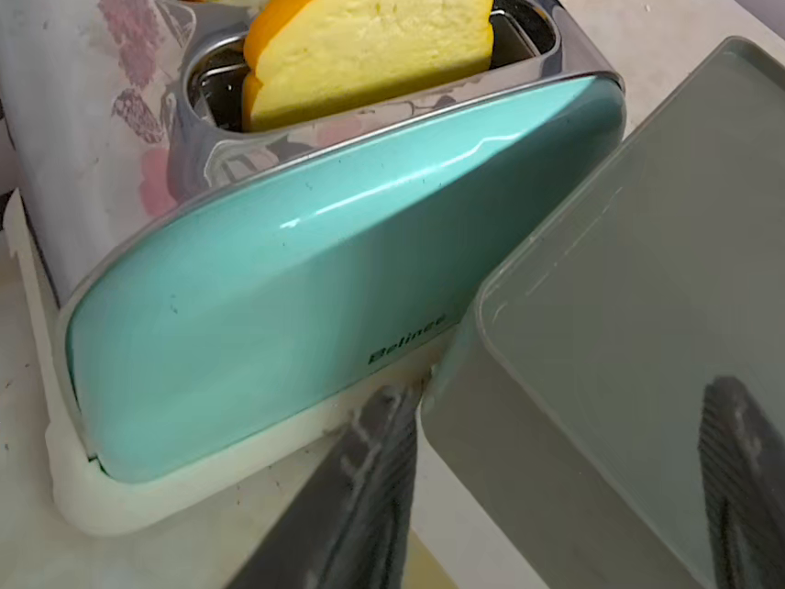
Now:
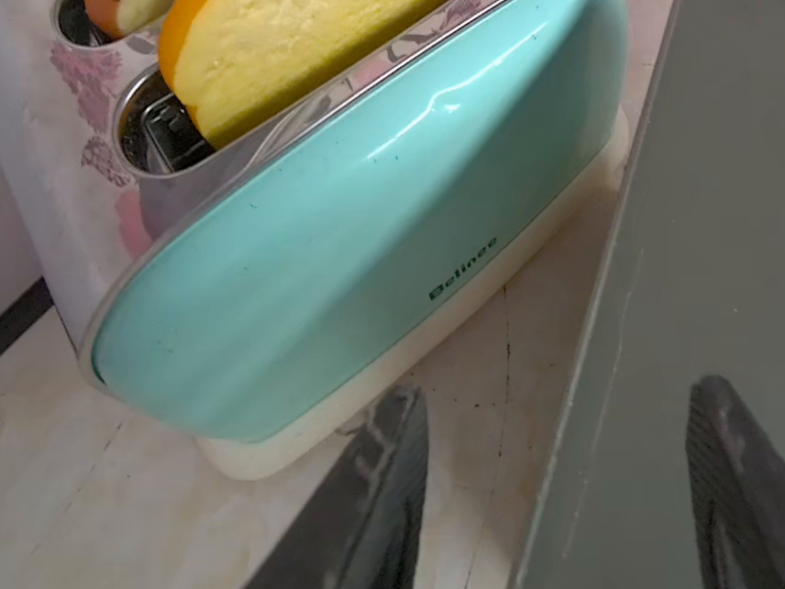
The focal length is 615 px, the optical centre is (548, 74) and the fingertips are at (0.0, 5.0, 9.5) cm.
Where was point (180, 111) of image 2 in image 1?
[227, 88]
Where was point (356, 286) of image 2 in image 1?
[342, 310]
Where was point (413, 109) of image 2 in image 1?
[462, 145]
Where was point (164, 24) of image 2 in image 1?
out of view
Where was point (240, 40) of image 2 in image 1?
[328, 37]
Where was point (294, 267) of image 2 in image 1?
[314, 263]
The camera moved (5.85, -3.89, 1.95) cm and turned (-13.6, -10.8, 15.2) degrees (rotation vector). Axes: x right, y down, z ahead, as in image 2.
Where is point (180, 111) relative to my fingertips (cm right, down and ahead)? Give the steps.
In image 1: (227, 88)
Lens distortion: small
With the camera's turn undone = (227, 88) rotated by (13.6, 10.8, -15.2) degrees = (355, 10)
Disparity in x = 355 − 180 = 175 px
Pixels from centre = 355 − 548 = -193 px
Depth = (focal length × move right − pixels from centre × move ahead) ÷ disparity = (615 × 5.85 − (-193) × 1.95) ÷ 175 = (3597.75 − (-376.35)) ÷ 175 = 3974.1 ÷ 175 = 22.7 cm
Right of the camera = (x − centre x) × depth ÷ focal length = (180 − 548) × 22.7 ÷ 615 = -13.6 cm
Down from the camera = (y − centre y) × depth ÷ focal length = (111 − 74) × 22.7 ÷ 615 = 1.4 cm
Offset = (right, down, depth) − fingertips = (-13.6, 1.4, 22.7) − (0.0, 5.0, 9.5) = (-13.6, -3.6, 13.2) cm
Would the fingertips close on that exact spot? no
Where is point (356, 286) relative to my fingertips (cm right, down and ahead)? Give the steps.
In image 1: (342, 310)
Lens distortion: small
With the camera's turn undone = (342, 310) rotated by (13.6, 10.8, -15.2) degrees = (516, 176)
Disparity in x = 516 − 356 = 160 px
Pixels from centre = 516 − 548 = -32 px
Depth = (focal length × move right − pixels from centre × move ahead) ÷ disparity = (615 × 5.85 − (-32) × 1.95) ÷ 160 = (3597.75 − (-62.4)) ÷ 160 = 3660.15 ÷ 160 = 22.9 cm
Right of the camera ≈ -7.2 cm
Down from the camera ≈ 7.4 cm
Offset = (right, down, depth) − fingertips = (-7.2, 7.4, 22.9) − (0.0, 5.0, 9.5) = (-7.2, 2.4, 13.4) cm
Would the fingertips close on that exact spot? no
